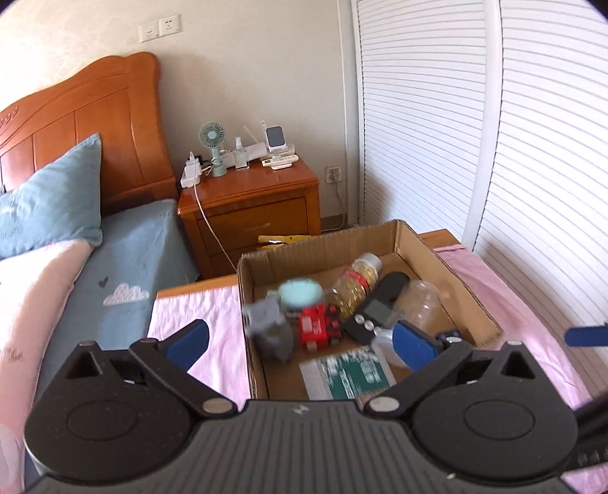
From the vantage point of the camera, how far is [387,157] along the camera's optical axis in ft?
3.481

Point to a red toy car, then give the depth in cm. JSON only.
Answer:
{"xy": [317, 329], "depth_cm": 30.3}

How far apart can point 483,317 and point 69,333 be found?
765 millimetres

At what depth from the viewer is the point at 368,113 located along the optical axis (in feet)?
3.579

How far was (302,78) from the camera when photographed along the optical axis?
105.1 cm

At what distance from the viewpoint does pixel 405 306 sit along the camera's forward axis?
0.286m

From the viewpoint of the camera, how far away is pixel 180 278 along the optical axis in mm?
786

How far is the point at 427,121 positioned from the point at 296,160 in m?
0.516

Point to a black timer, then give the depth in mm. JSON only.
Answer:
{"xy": [371, 315], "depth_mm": 330}

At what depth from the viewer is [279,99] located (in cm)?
108.4

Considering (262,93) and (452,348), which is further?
(262,93)

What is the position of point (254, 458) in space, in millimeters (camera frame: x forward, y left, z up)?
(43, 9, -38)

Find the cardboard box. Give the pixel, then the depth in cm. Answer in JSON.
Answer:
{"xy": [436, 273], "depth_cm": 34.3}

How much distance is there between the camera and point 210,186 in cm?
93.7

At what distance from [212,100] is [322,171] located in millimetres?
617

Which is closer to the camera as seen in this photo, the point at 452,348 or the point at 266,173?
the point at 452,348

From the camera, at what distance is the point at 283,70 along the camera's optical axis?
101.3 centimetres

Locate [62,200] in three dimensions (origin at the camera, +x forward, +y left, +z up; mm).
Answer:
(665, 776, 180)

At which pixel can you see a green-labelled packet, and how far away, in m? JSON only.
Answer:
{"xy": [348, 374], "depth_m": 0.246}

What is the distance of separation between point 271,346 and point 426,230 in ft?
2.714

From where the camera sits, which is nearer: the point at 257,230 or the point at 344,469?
the point at 344,469
